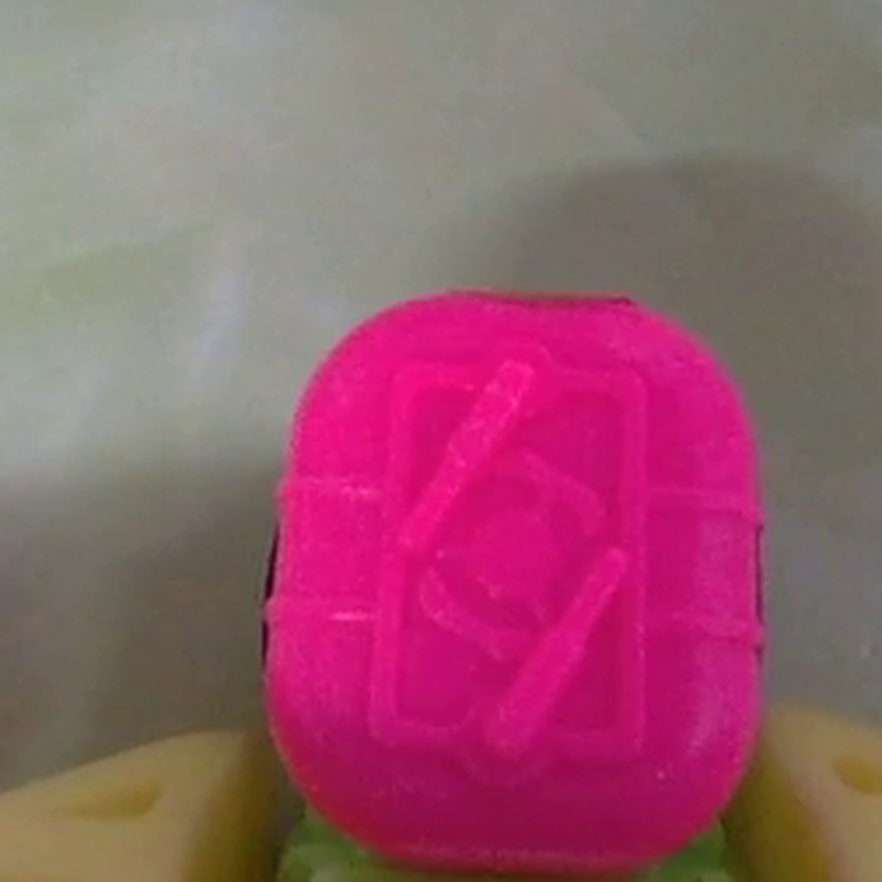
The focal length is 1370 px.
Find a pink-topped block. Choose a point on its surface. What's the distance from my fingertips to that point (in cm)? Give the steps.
Where the fingertips would meet: at (497, 781), depth ≈ 9.3 cm
Pink-topped block: at (512, 593), depth ≈ 6.6 cm
Forward = object depth − fingertip depth = 6.6 − 9.3 = -2.7 cm
Right of the fingertips ≈ 0.0 cm
Down from the fingertips ≈ -2.0 cm
Distance = √(forward² + right² + down²) = √((-2.7)² + 0.0² + (-2.0)²) = 3.4 cm
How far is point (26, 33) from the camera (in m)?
0.110
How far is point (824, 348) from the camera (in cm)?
10.3
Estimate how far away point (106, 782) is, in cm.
8.1
